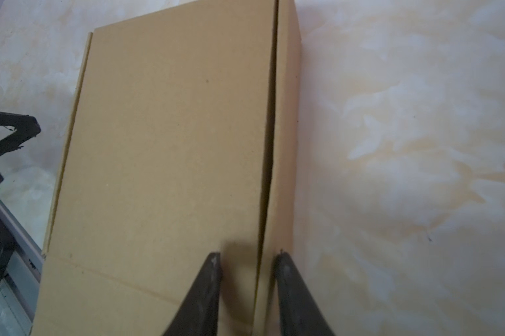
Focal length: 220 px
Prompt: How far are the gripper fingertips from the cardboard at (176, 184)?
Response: Around 51 mm.

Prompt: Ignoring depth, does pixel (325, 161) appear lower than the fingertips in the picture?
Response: No.

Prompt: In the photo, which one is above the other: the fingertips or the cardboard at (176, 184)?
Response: The cardboard at (176, 184).

